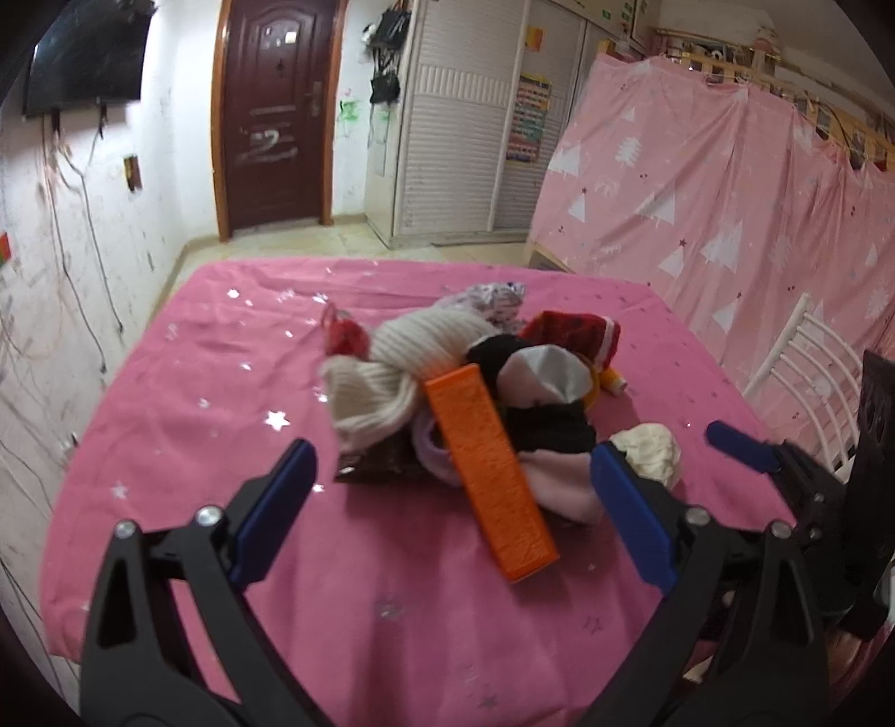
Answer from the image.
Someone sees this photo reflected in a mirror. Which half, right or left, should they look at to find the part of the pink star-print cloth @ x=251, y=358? right
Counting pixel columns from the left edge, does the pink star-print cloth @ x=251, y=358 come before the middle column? yes
